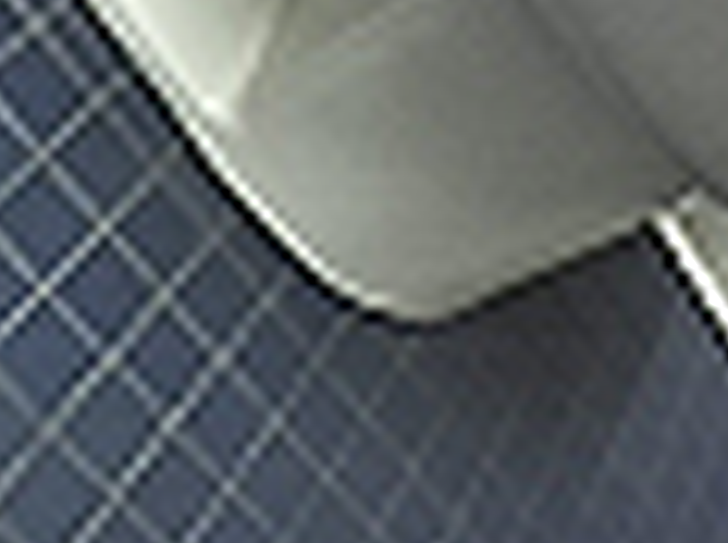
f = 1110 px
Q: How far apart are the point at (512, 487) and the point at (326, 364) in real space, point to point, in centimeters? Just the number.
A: 17.3
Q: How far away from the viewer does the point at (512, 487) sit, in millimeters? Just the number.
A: 764
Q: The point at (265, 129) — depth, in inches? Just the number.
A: 25.3
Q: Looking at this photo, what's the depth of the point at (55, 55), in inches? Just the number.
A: 24.5
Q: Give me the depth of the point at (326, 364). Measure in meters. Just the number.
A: 0.689
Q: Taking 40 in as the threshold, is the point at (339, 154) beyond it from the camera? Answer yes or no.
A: No.
